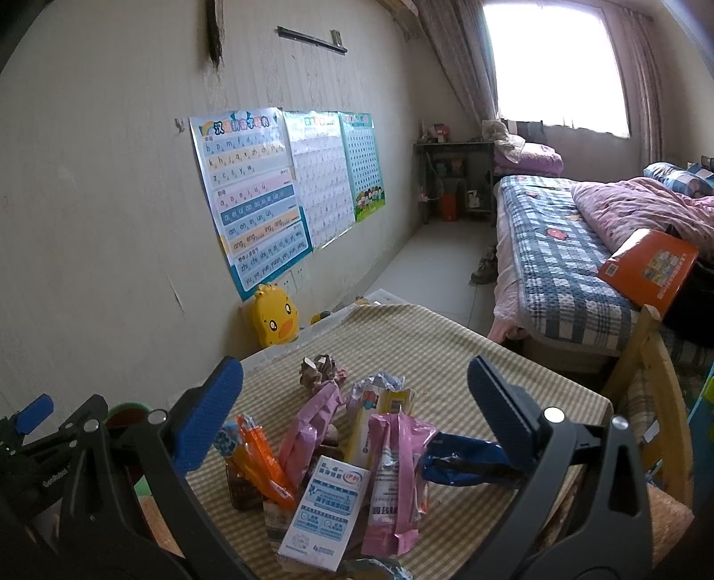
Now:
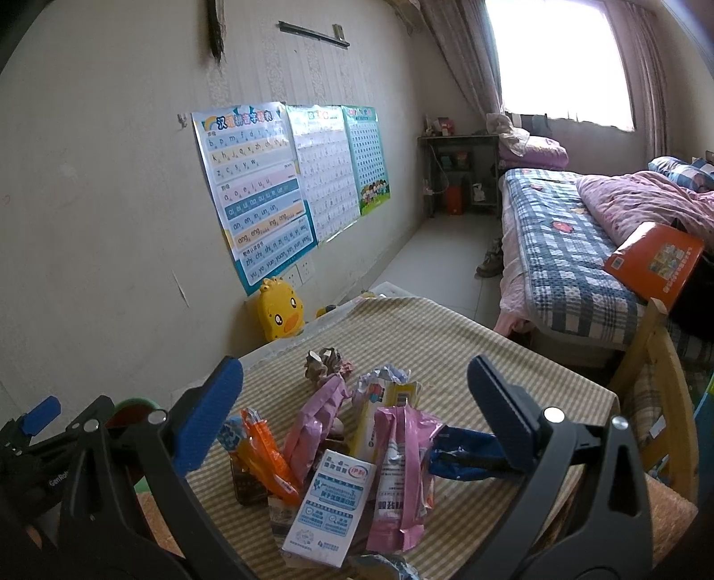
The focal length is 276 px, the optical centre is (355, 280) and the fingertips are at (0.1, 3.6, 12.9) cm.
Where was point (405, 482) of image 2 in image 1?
[399, 487]
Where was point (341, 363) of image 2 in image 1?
[336, 370]
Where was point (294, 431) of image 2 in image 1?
[289, 437]
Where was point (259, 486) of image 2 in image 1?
[254, 491]
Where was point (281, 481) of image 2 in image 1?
[276, 486]
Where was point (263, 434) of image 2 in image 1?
[258, 440]
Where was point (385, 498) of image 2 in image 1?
[380, 503]
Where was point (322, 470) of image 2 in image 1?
[317, 476]
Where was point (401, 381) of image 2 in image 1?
[395, 388]
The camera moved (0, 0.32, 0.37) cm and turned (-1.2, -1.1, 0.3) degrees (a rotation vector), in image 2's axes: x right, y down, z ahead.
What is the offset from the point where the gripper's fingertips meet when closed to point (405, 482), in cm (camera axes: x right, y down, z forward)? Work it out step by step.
Same point in image 1: (399, 487)
Lens distortion: too large to triangulate
Depth ≈ 18.6 cm
Right of the camera ≈ 4.3 cm
Down from the camera ≈ 17.3 cm
Offset = (right, down, depth) - fingertips = (4.3, 17.3, 18.6) - (0.1, 3.6, 12.9) = (4.2, 13.7, 5.7) cm
If I closed now, would that point be between the fingertips? no
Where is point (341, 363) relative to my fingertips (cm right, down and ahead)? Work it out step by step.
Same point in image 1: (336, 370)
Lens distortion: small
Without the rotation = (336, 370) rotated by (1.2, 1.1, -0.3) degrees = (342, 364)
Disparity in x = 342 - 341 = 1 px, too small to triangulate
Depth ≈ 38.2 cm
Right of the camera ≈ -1.9 cm
Down from the camera ≈ 11.9 cm
Offset = (right, down, depth) - fingertips = (-1.9, 11.9, 38.2) - (0.1, 3.6, 12.9) = (-2.0, 8.3, 25.3) cm
If I closed now, would that point be between the fingertips? no
